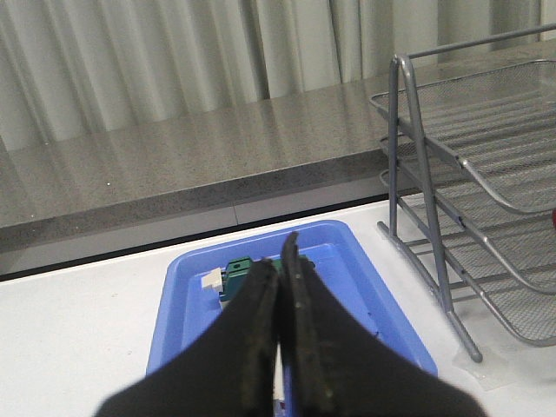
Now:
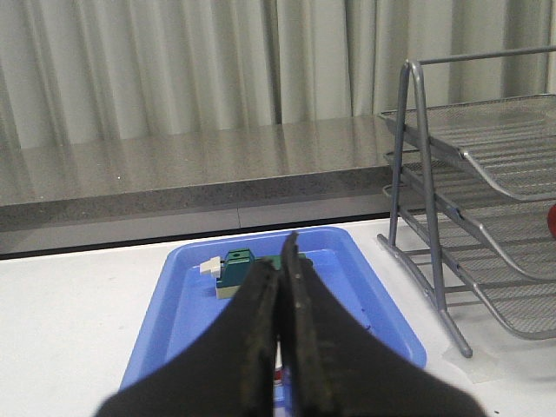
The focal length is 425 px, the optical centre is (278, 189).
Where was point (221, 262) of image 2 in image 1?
[222, 274]
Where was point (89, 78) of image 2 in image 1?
[65, 71]
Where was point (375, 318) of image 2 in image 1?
[381, 322]
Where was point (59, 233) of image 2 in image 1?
[55, 249]
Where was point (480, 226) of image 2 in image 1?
[484, 238]
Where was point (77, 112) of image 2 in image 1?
[58, 108]
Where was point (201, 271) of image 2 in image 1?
[204, 286]
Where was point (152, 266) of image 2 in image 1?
[154, 277]
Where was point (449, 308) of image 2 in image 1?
[455, 305]
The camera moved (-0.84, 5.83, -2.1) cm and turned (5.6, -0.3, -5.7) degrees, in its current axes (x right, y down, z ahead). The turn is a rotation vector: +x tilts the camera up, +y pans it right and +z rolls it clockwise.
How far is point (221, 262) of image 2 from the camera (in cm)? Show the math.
Match in image 1: (222, 274)
Lens distortion: small
Without the rotation = (222, 274) rotated by (-5.6, 0.3, 5.7) degrees = (212, 312)
Parallax in y = 312 - 262 = 50 px
Pixels from centre = 312 - 189 = 123 px
Depth = (focal length * move down - pixels from centre * move ahead) / parallax = (425 * 5.83 - 123 * (-2.1)) / 50 = (2477.75 - (-258.3)) / 50 = 2736.05 / 50 = 54.7 cm
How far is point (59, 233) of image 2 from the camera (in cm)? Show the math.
Match in image 1: (55, 249)
Lens distortion: small
Without the rotation = (55, 249) rotated by (-5.6, 0.3, 5.7) degrees = (47, 269)
Parallax in y = 269 - 233 = 36 px
Pixels from centre = 269 - 189 = 80 px
Depth = (focal length * move down - pixels from centre * move ahead) / parallax = (425 * 5.83 - 80 * (-2.1)) / 36 = (2477.75 - (-168)) / 36 = 2645.75 / 36 = 73.5 cm
